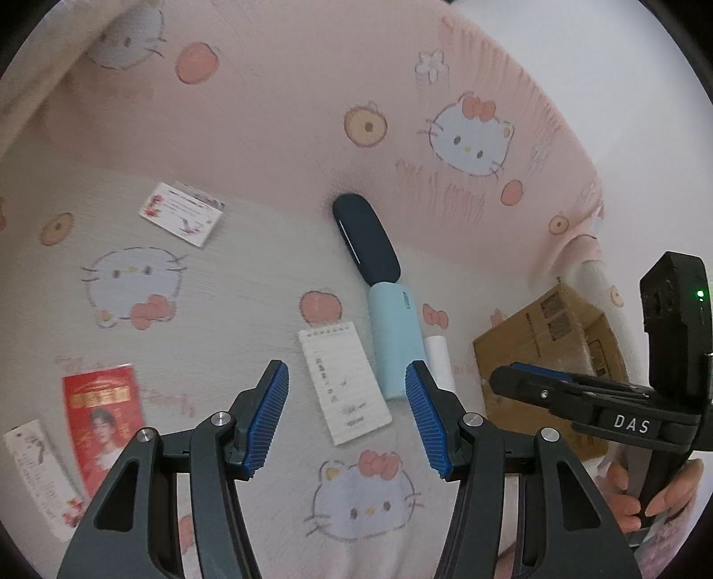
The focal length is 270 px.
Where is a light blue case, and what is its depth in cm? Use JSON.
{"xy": [392, 306], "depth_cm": 35.5}
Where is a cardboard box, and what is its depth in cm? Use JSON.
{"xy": [560, 332], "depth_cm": 28.0}
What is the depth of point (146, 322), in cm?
22.4
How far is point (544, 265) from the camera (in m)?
0.579
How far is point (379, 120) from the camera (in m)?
0.345
